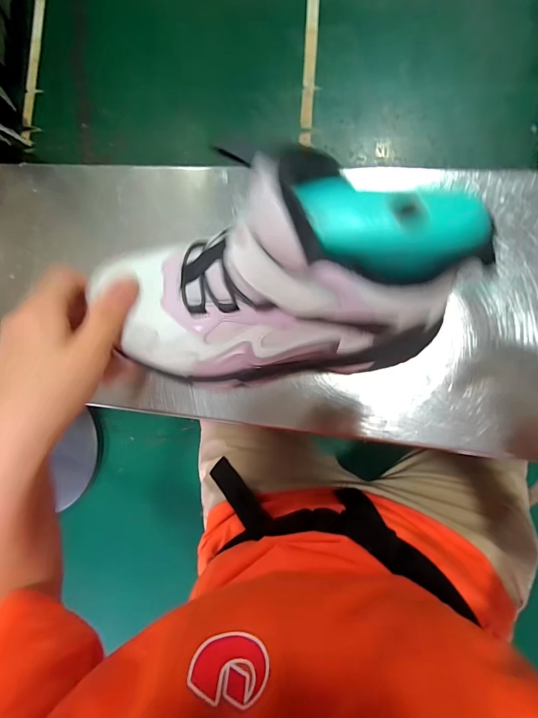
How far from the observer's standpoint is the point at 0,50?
1.214 feet

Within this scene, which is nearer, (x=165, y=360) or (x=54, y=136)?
(x=165, y=360)

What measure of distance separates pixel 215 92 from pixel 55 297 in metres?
0.29

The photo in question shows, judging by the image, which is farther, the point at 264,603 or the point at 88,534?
the point at 88,534

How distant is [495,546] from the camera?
0.43 meters

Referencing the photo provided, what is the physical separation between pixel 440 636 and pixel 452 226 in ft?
0.77

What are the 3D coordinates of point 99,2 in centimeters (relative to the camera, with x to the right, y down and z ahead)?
(-19.0, -39.8, 40.8)

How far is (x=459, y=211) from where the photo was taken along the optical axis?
163 mm

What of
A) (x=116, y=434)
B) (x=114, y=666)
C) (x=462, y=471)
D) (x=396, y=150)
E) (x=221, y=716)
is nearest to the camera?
(x=221, y=716)

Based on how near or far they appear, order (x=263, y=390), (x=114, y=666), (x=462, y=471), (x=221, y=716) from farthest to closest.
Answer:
(x=462, y=471) > (x=263, y=390) > (x=114, y=666) > (x=221, y=716)

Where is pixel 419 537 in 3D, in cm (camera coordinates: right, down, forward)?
(15.9, 18.8, 38.3)

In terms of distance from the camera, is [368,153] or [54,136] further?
[54,136]

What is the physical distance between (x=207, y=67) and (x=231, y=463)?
1.554 ft

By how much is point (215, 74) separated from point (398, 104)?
0.627 feet

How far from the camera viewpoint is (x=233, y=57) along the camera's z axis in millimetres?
381

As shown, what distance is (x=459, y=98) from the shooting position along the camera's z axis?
0.34 meters

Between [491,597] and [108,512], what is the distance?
860 millimetres

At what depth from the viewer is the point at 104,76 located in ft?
1.30

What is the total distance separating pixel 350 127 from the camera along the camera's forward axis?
0.36 metres

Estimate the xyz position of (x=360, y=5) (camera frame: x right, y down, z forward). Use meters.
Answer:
(0.092, -0.355, 0.366)

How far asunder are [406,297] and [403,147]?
0.23 m

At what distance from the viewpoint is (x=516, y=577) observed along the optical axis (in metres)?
0.42

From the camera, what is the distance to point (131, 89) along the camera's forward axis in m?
0.39
